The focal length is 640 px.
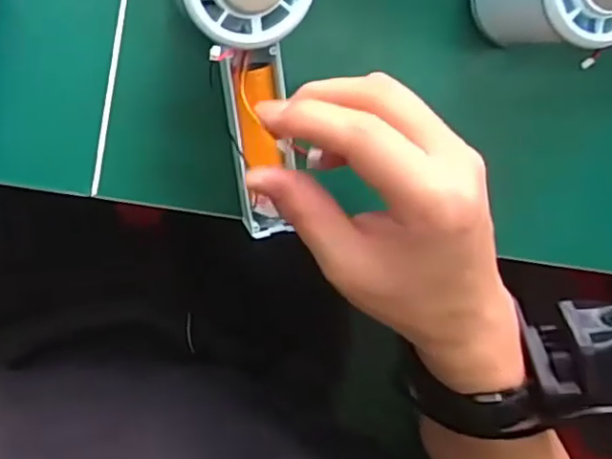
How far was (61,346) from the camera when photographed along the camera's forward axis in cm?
45.4

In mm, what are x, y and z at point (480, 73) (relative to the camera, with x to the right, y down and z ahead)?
(145, -138, 585)

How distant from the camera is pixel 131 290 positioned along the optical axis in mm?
498

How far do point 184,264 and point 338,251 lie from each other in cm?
24.7

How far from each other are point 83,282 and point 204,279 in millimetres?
99

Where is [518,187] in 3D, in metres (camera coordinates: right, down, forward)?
(0.176, -0.039, 0.602)

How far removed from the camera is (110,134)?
31.6 cm

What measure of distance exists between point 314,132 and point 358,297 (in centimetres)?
7.7

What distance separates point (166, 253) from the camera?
49.8 centimetres

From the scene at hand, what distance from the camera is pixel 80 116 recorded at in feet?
1.024

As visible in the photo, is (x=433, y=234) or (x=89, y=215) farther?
(x=89, y=215)

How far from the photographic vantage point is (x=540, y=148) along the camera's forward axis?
1.868 feet

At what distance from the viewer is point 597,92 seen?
505 millimetres

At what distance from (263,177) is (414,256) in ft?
0.217

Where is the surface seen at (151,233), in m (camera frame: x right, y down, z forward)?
(-0.125, 0.003, 0.500)

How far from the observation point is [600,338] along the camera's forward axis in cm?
31.7

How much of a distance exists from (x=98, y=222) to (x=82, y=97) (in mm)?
201

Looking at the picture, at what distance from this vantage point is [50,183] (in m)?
0.317

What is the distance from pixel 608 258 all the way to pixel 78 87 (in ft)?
1.378
